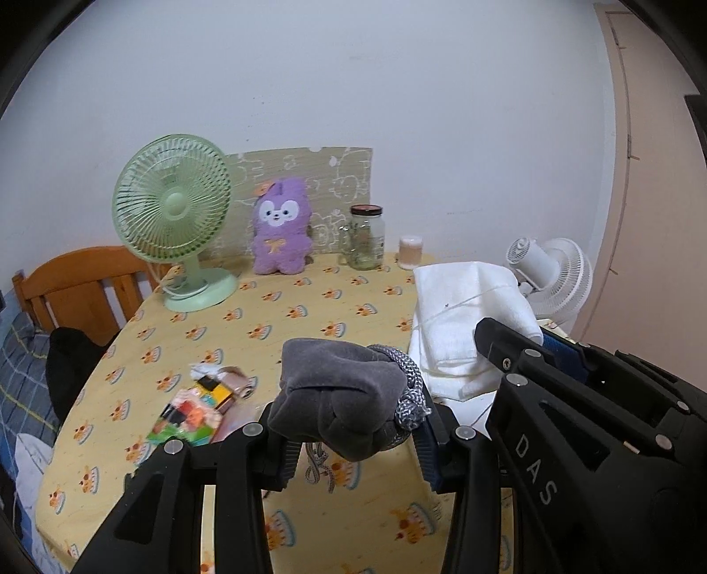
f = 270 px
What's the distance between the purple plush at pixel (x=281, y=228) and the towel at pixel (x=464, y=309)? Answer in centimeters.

50

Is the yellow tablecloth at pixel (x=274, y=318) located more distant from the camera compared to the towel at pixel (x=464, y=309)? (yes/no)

yes

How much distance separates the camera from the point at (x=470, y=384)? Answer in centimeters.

13

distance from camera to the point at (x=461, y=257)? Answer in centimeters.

79

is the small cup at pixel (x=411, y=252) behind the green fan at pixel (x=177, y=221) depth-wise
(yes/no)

yes

